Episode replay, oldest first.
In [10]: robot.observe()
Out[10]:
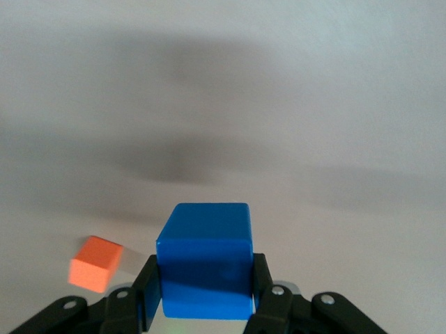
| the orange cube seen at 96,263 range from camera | 36.7 centimetres |
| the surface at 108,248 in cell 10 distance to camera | 39.2 centimetres |
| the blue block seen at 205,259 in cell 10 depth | 13.9 centimetres |
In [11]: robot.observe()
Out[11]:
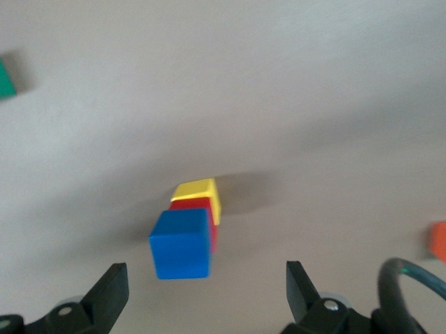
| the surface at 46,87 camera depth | 34.7 centimetres |
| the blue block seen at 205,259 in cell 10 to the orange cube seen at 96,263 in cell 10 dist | 29.5 centimetres |
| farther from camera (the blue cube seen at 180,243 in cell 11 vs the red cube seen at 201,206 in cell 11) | the red cube |
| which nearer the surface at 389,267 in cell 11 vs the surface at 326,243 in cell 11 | the surface at 389,267 in cell 11 |
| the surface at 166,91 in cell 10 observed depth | 29.5 centimetres |
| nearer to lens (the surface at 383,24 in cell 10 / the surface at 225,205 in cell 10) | the surface at 225,205 in cell 10 |
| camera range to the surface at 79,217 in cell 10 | 38.7 centimetres |
